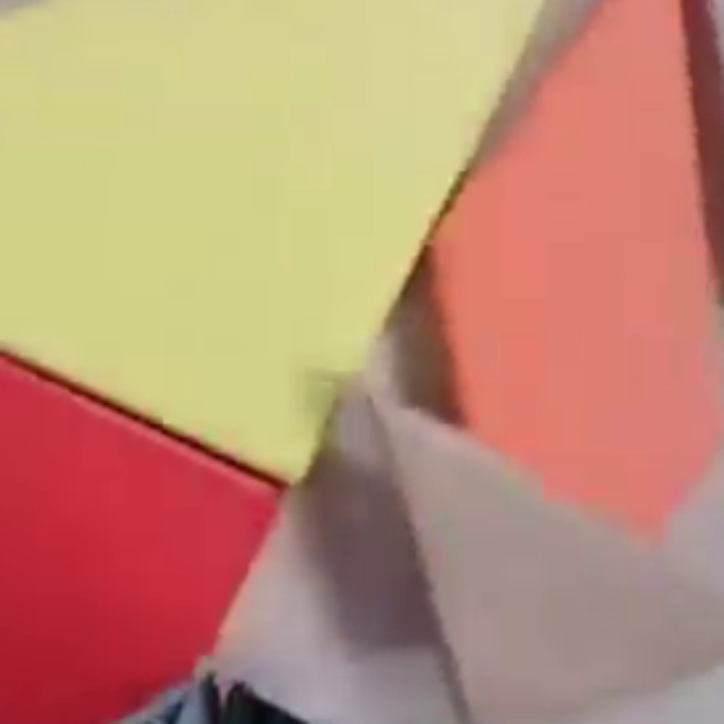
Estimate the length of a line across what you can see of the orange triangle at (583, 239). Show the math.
Real size ≈ 2.6 cm
Edges: (432, 257), (703, 225)
Size in pixels = √((703 − 432)² + (257 − 225)²) = 273 px
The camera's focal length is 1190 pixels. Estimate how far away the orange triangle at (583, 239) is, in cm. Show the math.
Depth = focal length × real size ÷ size in pixels = 1190 × 2.6 ÷ 273 = 11.3 cm
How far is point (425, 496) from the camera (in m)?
0.113
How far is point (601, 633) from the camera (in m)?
0.118
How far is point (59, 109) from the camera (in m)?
0.105
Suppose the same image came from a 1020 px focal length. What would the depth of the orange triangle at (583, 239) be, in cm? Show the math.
Depth = focal length × real size ÷ size in pixels = 1020 × 2.6 ÷ 273 = 9.7 cm
